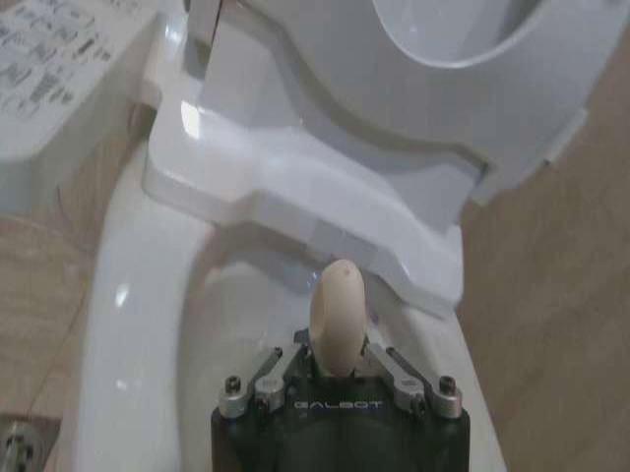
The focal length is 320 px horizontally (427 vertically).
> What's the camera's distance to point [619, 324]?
479 mm
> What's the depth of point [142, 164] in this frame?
292 mm
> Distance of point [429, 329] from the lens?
394 mm
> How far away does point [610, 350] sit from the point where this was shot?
480 mm
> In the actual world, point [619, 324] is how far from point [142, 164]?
667 mm
